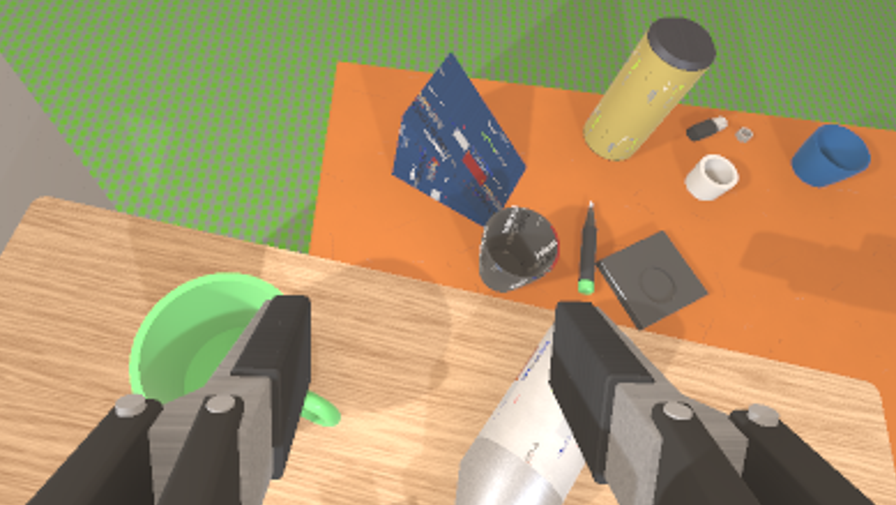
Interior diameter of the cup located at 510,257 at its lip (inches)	2.1 inches
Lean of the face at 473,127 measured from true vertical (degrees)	48°
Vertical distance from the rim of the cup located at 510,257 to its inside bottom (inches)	2.2 inches
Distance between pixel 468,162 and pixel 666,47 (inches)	6.7 inches
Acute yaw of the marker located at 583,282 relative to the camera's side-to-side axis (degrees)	80°
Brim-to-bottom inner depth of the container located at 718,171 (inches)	0.9 inches
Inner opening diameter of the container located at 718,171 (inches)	1.1 inches
